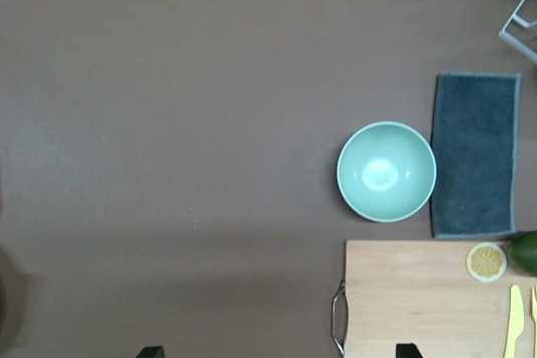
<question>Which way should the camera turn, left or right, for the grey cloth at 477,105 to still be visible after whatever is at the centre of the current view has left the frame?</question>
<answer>Right.</answer>
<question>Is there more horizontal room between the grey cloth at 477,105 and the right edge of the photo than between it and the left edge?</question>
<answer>No.</answer>
